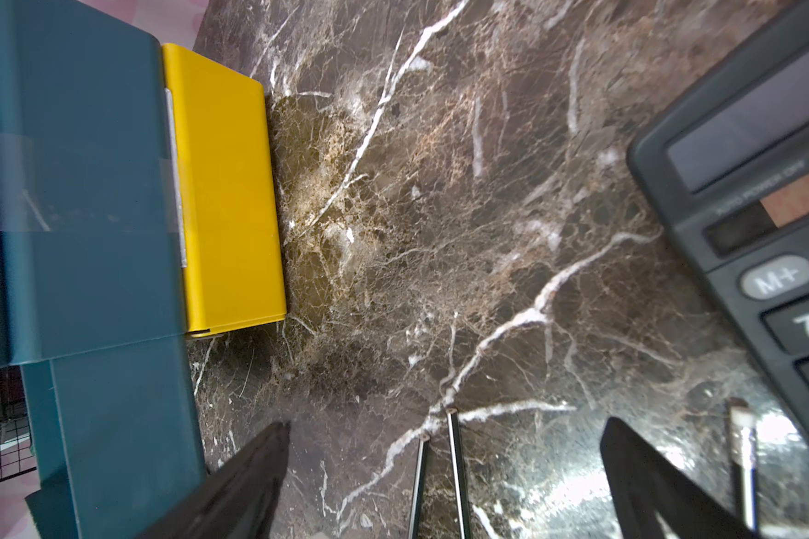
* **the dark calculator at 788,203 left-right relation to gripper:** right
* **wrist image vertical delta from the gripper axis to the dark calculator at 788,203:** up 60 mm
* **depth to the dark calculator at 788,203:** 97 mm
